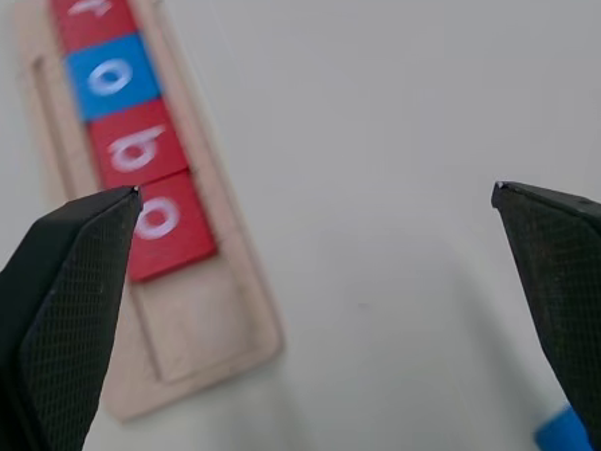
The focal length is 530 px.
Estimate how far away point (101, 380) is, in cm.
7.9
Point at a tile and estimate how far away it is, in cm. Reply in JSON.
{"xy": [113, 78], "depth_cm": 21.8}
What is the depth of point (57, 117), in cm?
21.6
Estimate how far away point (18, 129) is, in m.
0.215
